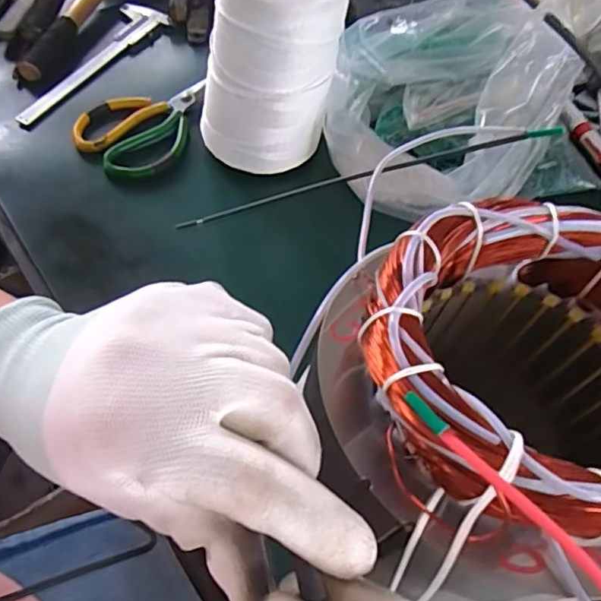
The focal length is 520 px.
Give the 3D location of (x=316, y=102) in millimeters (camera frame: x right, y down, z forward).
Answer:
(7, -165, 456)

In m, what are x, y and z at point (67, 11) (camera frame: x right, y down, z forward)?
(-0.269, -0.328, 0.565)

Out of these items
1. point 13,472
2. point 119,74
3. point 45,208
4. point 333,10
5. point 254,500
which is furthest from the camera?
point 13,472

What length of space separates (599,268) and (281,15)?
0.270 m

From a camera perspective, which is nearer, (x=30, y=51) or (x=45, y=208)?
(x=45, y=208)

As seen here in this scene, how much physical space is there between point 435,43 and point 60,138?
36.2cm

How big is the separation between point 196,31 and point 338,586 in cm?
61.6

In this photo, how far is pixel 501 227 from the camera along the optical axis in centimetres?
23.3

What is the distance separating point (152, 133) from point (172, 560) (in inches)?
16.40

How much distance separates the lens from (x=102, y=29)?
1.982ft

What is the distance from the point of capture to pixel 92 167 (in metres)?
0.480

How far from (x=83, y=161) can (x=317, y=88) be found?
0.227m

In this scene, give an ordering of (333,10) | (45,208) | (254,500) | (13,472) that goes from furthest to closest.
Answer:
(13,472) > (45,208) > (333,10) > (254,500)

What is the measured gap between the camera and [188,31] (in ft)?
1.996

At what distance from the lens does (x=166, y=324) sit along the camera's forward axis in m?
0.171

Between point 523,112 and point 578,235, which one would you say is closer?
point 578,235

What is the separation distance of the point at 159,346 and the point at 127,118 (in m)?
0.419

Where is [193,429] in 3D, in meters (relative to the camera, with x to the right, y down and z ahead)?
(-0.033, 0.038, 0.149)

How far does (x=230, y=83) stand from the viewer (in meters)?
0.433

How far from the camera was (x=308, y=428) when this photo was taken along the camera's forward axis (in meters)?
0.170

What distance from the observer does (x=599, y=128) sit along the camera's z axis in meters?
0.586

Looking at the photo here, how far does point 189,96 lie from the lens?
0.534 meters

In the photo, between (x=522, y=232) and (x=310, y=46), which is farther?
(x=310, y=46)
